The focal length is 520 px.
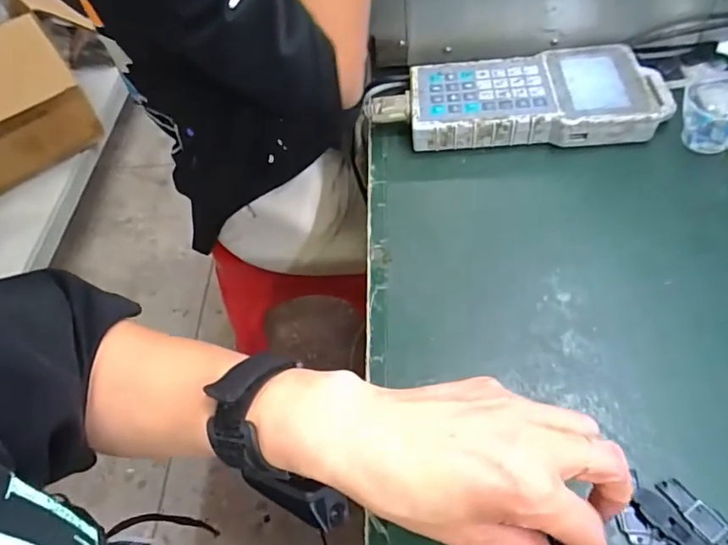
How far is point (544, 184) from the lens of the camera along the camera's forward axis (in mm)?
444

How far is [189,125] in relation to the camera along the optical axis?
62.2cm

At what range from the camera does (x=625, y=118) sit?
16.68 inches

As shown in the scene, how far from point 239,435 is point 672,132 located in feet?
1.404

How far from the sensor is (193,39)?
1.294ft

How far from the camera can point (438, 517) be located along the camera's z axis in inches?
8.96

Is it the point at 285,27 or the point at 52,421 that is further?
the point at 285,27

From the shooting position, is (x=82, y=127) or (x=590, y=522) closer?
(x=590, y=522)

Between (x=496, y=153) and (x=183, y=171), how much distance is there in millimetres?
425

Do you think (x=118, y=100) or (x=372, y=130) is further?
(x=118, y=100)

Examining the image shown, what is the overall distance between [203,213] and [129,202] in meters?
0.864

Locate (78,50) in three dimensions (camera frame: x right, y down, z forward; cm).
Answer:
(-77.2, -60.1, 140.4)

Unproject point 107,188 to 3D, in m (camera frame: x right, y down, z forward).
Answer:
(-0.736, -0.242, 1.492)

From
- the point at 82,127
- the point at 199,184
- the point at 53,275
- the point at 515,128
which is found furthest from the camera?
the point at 82,127

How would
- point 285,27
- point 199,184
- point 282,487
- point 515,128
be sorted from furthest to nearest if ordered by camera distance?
point 199,184, point 515,128, point 285,27, point 282,487

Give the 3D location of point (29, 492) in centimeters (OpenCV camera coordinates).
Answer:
(-13.5, 8.9, 21.0)

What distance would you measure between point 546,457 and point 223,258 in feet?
2.058

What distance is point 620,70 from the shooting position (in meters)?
0.462

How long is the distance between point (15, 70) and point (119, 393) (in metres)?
1.052

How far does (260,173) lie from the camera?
66.2 centimetres

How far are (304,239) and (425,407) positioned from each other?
16.95 inches

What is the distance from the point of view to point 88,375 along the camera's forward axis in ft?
0.969

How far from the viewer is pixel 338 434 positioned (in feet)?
0.794
